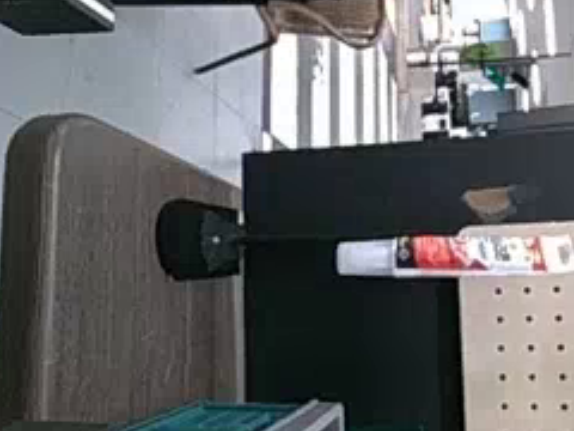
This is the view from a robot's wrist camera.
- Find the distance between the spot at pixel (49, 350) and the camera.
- 371 millimeters
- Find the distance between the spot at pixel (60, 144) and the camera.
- 401 millimeters
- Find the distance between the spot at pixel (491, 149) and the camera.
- 577 millimeters
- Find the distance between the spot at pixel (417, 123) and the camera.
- 6435 millimeters
